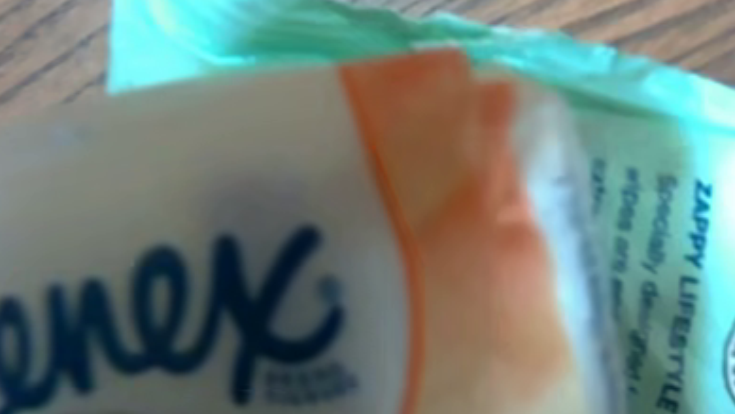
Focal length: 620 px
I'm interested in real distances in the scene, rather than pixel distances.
Q: The spot at pixel (688,50) and the spot at pixel (505,413): distance? Answer in a sentence.
A: Taking depth into account, the spot at pixel (688,50) and the spot at pixel (505,413) are 14.2 cm apart.
Q: From the viewpoint of this shot, is the spot at pixel (505,413) under 4 cm away? Write 1 for yes and 0 for no.
A: 0
Q: How far away from the viewer does the spot at pixel (688,50) sit? Answer in a sentence.
A: The spot at pixel (688,50) appears at a camera distance of 16.4 cm.
Q: Tell me how far into the scene the spot at pixel (598,67) sits, measured from the camera. Answer in a sentence.
A: The camera is separated from the spot at pixel (598,67) by 16.0 cm.
Q: distance between the spot at pixel (167,309) and the spot at pixel (667,27)? Answer in a sentence.
A: Measured in 3D, the distance from the spot at pixel (167,309) to the spot at pixel (667,27) is 15.4 cm.
Q: Estimate the camera's range to the spot at pixel (118,99). Answer in a sentence.
A: The distance between the camera and the spot at pixel (118,99) comes out to 15.6 cm.
